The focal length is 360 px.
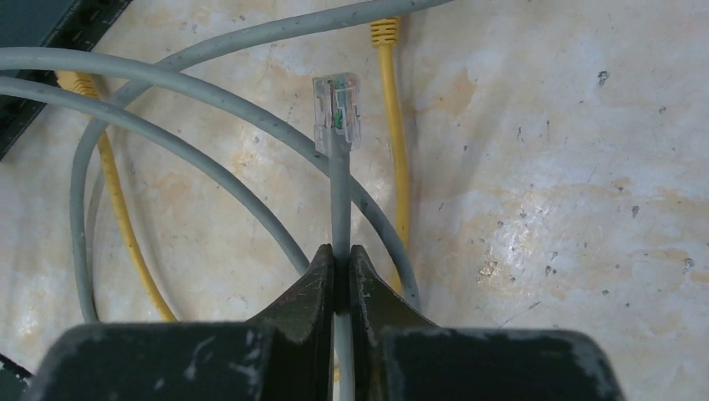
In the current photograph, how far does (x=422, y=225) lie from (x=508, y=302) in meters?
0.053

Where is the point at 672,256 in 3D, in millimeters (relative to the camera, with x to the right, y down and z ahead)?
(131, 22, 147)

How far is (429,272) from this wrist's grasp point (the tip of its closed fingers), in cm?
4.9

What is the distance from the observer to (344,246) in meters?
0.125

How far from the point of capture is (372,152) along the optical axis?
0.173 m

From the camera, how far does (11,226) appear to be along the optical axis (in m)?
0.243

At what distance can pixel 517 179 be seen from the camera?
15.8cm

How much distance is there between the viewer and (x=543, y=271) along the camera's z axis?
161 millimetres

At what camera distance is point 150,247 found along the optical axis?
0.706ft

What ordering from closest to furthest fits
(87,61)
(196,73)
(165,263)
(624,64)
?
(87,61) < (624,64) < (196,73) < (165,263)

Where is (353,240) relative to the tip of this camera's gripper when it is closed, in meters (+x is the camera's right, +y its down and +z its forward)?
(0.003, -0.002, 0.033)

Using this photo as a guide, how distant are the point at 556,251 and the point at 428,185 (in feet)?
0.207

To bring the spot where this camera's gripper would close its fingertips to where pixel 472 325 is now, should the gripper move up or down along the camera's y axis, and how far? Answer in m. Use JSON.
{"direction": "down", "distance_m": 0.038}

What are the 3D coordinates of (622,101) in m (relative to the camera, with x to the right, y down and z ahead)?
(0.108, -0.041, 0.144)

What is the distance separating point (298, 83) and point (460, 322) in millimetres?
141

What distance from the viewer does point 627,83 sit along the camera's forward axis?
5.63 inches

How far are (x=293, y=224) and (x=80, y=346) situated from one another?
157 millimetres

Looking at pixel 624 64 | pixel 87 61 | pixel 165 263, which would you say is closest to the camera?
pixel 87 61

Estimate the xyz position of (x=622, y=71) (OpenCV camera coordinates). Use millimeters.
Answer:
(107, -53, 143)

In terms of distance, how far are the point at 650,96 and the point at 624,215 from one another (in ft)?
0.158

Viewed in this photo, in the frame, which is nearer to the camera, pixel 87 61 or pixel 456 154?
pixel 87 61

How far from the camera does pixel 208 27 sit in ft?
0.609

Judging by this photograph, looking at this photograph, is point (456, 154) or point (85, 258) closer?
point (456, 154)

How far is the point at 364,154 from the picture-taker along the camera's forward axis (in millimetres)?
174

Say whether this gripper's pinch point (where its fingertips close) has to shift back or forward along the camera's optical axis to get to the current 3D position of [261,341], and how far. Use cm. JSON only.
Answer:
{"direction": "back", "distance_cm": 11.6}

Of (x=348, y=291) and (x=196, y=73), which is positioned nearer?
(x=348, y=291)

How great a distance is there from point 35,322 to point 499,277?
1.004 feet
